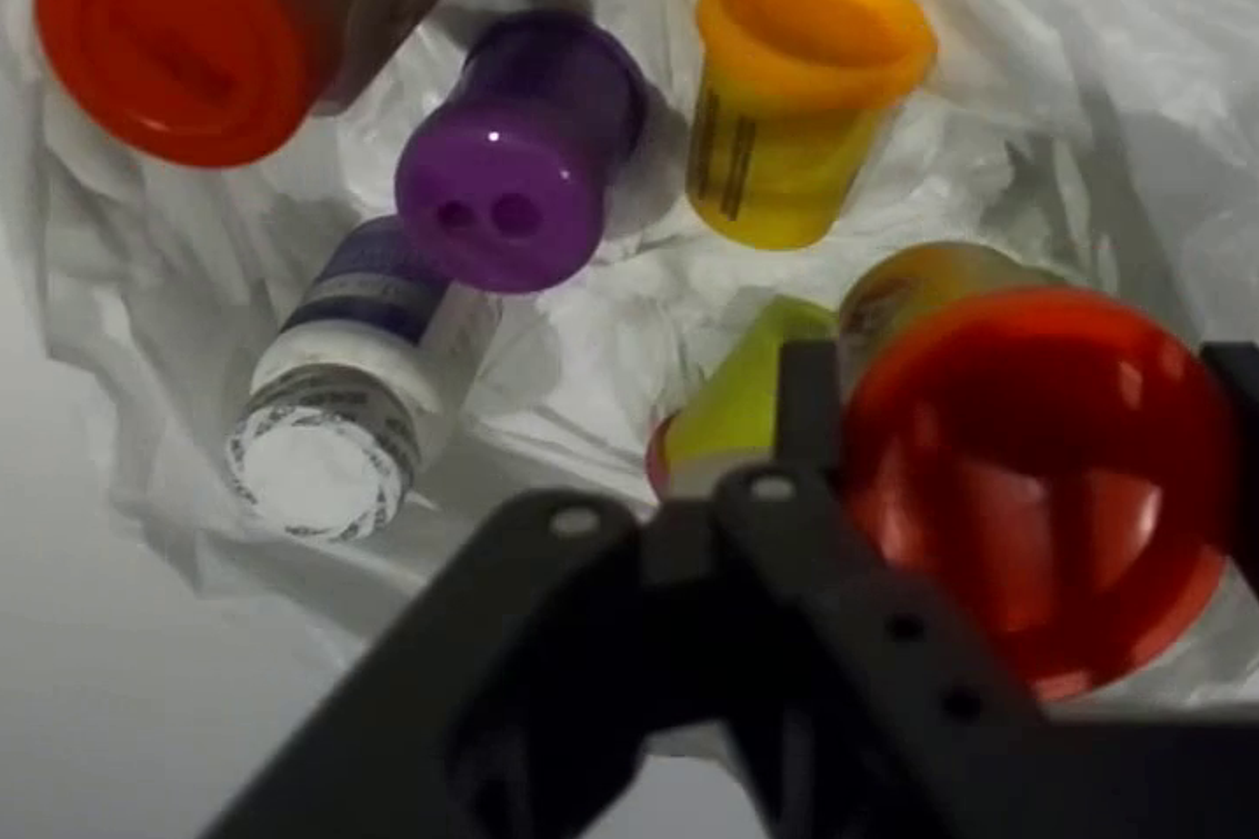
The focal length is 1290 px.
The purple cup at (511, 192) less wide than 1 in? no
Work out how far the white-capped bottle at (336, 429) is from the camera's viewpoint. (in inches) 10.9 in
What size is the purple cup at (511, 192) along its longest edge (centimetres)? 7.0 cm
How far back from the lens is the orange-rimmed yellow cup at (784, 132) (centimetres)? 26.8 cm
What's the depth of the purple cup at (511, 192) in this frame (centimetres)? 27.0 cm
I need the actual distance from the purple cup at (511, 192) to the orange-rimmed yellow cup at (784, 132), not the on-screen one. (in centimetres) 5.8 cm
